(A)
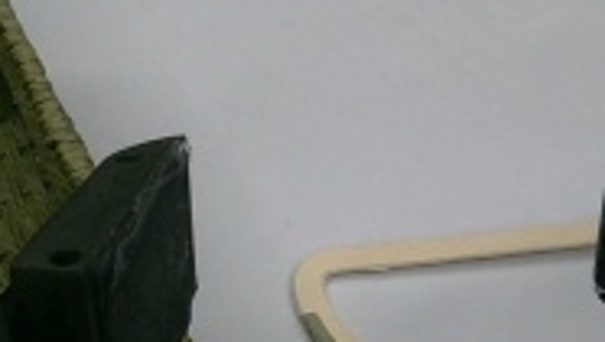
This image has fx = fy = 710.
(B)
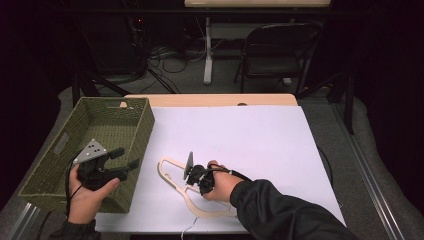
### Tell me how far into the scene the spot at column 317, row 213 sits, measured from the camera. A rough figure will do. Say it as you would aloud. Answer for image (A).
twelve inches

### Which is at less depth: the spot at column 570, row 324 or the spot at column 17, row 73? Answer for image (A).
the spot at column 17, row 73

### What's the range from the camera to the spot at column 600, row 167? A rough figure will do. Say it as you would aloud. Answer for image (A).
thirteen inches

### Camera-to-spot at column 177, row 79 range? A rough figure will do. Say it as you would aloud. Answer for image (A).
fifteen inches

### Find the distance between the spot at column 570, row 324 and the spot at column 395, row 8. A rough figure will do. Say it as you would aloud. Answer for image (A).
eight inches

